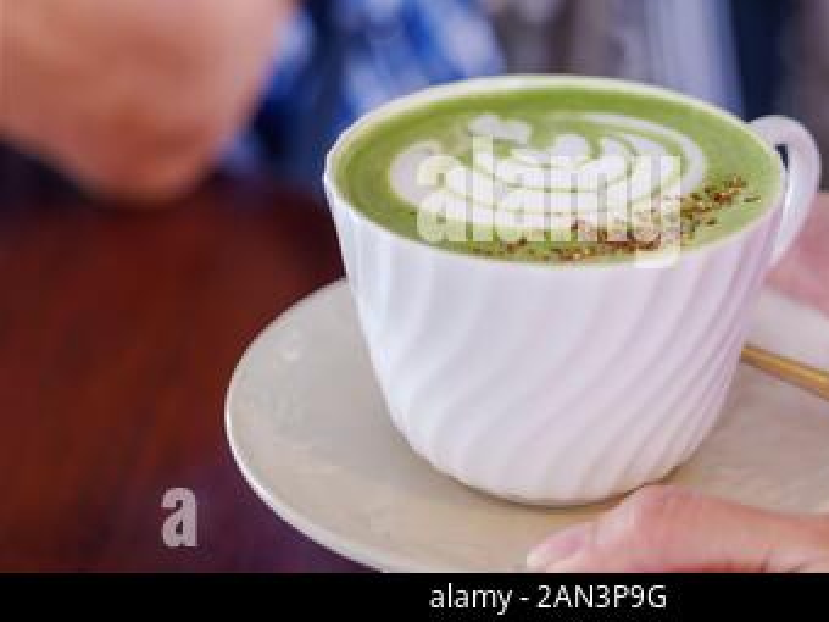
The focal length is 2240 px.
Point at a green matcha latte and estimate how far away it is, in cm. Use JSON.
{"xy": [557, 171], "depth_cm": 50.7}
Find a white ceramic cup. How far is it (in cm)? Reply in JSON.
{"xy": [564, 335], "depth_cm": 47.0}
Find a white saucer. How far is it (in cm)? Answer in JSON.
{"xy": [469, 530], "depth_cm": 48.9}
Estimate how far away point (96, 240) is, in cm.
68.4
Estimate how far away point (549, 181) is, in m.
0.50
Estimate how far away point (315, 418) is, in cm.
52.0
